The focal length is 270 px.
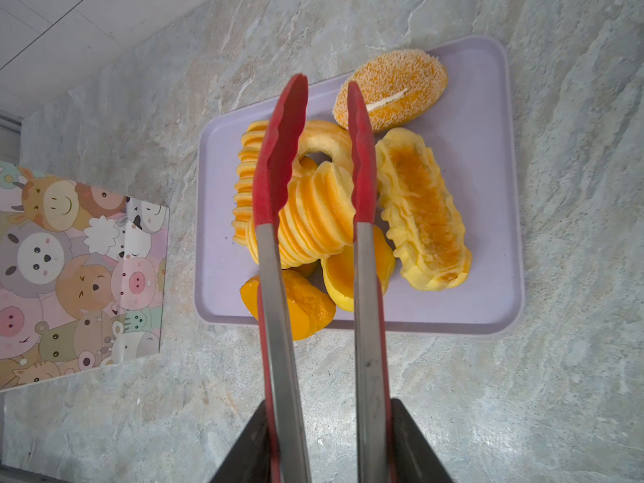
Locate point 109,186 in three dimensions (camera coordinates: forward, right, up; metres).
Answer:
(0.504, -0.380, 0.090)

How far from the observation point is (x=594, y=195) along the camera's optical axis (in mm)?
224

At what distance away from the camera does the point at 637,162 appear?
21.6 cm

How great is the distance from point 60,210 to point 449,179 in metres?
0.410

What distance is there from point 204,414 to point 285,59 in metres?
0.456

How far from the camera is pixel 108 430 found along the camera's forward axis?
42.5 cm

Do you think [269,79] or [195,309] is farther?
[269,79]

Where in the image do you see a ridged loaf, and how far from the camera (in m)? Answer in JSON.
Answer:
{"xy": [317, 217], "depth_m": 0.209}

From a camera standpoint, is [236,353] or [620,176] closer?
[620,176]

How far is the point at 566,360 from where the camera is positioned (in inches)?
8.39

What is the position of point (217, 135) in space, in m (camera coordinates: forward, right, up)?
(0.407, -0.150, 0.141)

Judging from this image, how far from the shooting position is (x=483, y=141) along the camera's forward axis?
0.263 meters

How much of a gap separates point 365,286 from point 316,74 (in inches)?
13.31

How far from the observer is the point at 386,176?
24.4cm

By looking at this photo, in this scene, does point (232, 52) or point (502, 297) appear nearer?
point (502, 297)

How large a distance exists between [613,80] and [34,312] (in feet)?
1.848

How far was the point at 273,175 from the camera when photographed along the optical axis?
0.395 feet

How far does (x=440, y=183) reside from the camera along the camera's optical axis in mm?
246
